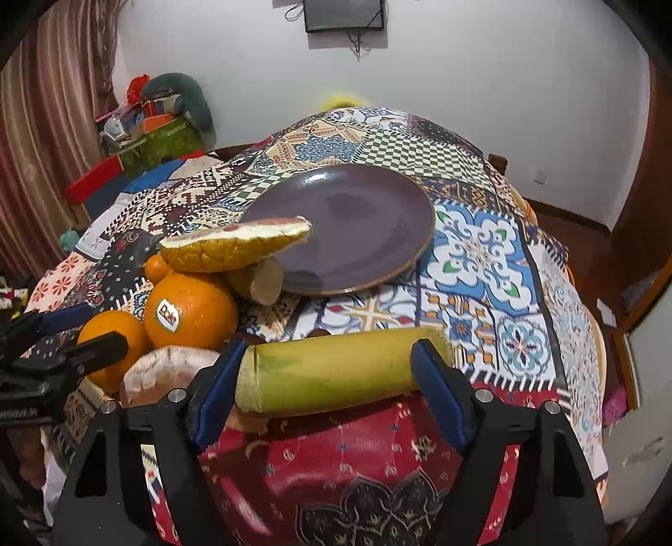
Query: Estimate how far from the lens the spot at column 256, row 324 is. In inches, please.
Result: 6.9 in.
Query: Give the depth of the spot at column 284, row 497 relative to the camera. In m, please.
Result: 0.089 m.
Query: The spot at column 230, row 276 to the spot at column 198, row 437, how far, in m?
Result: 0.108 m.
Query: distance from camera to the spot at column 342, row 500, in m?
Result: 0.089 m.
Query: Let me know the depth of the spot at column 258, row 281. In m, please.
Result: 0.153 m.
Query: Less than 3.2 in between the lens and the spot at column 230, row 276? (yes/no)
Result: No.
